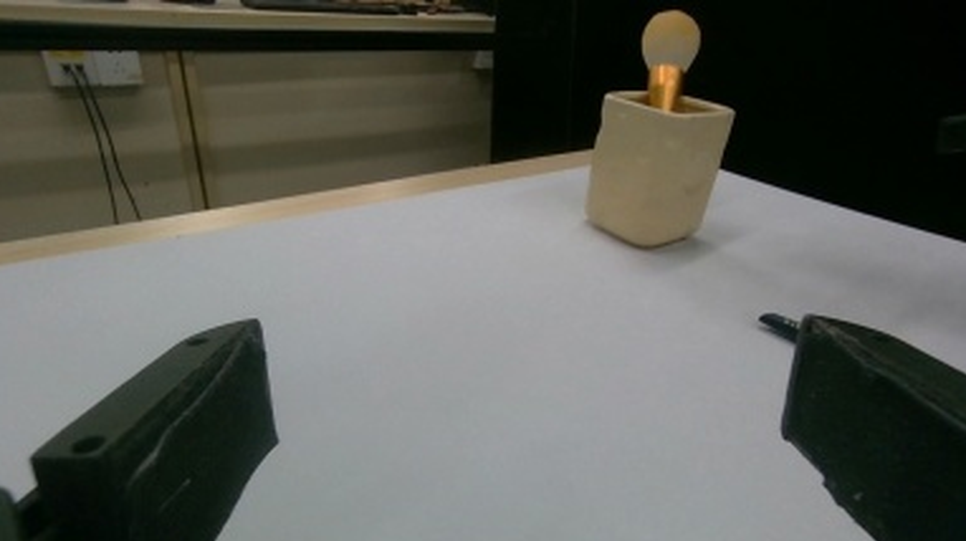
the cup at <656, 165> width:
96 mm.
